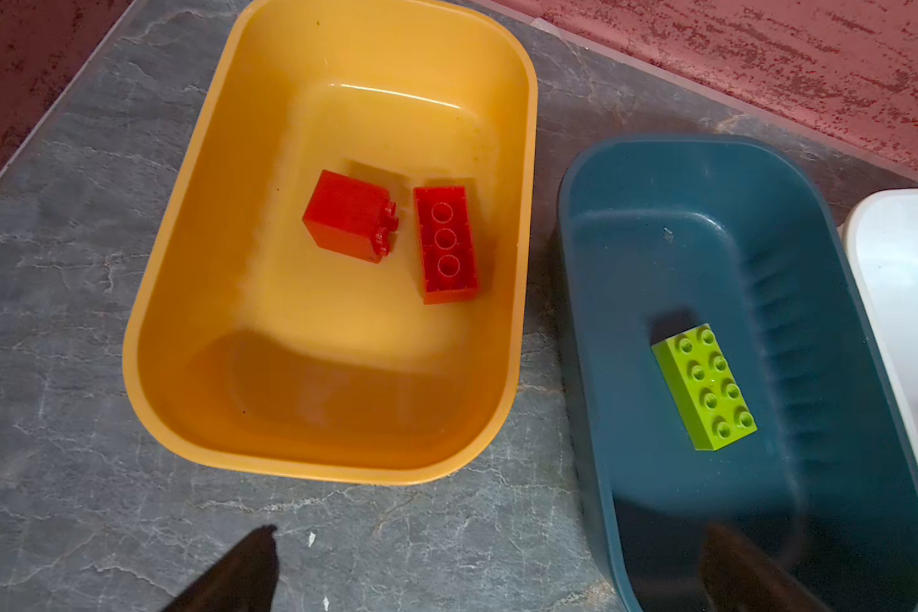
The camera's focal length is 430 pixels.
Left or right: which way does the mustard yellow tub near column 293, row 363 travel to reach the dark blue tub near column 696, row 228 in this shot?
right
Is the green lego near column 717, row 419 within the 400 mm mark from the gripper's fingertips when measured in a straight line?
yes
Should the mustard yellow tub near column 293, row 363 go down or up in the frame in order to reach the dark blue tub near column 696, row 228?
up
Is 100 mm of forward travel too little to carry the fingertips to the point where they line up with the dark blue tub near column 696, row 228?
yes
